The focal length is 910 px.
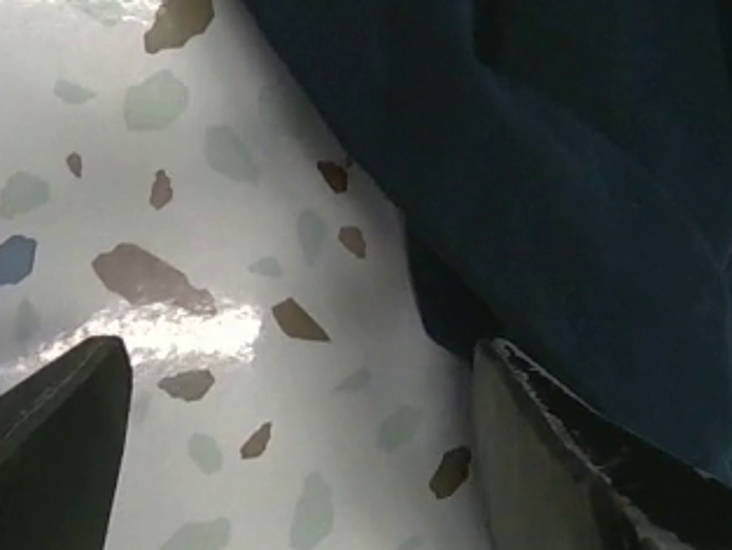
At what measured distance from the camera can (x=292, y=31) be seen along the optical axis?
19.5 centimetres

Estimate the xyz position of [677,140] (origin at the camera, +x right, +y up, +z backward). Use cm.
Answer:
(7.8, 3.4, -22.7)

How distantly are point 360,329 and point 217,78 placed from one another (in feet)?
0.25

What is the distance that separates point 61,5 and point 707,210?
0.17m

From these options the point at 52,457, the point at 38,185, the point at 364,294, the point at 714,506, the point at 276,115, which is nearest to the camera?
the point at 714,506

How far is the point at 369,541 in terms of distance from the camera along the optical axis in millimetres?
252

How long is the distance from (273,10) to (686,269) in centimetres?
11.8

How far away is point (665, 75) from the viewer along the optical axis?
224 mm

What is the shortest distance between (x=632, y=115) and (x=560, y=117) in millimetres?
22

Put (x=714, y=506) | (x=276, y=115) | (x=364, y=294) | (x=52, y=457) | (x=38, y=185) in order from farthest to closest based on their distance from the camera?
1. (x=364, y=294)
2. (x=276, y=115)
3. (x=38, y=185)
4. (x=52, y=457)
5. (x=714, y=506)

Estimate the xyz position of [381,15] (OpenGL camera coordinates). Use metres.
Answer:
(0.003, 0.056, -0.194)

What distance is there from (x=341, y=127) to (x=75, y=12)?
0.06 metres

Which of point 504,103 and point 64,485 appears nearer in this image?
point 64,485

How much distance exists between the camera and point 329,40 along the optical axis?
194mm

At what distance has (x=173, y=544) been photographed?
221 millimetres

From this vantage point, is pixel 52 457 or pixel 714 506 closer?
pixel 714 506

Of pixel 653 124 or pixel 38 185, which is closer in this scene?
pixel 38 185

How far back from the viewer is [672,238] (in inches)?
8.78

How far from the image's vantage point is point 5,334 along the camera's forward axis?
0.19 meters

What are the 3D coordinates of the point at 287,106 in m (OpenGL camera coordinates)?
(-0.019, 0.040, -0.212)

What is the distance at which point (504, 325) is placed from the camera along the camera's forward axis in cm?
21.8

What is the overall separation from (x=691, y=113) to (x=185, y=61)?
4.99 inches

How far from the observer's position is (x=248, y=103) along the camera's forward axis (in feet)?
0.68
